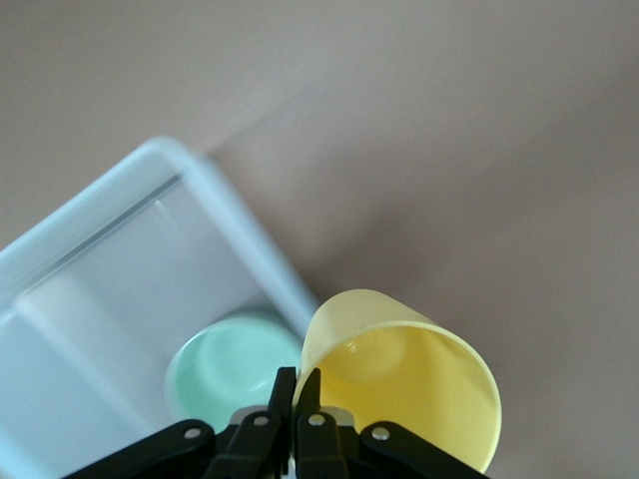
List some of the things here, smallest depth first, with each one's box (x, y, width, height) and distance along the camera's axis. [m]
1. clear plastic bin: [0, 138, 317, 341]; 0.352 m
2. mint green cup: [165, 310, 137, 122]; 0.374 m

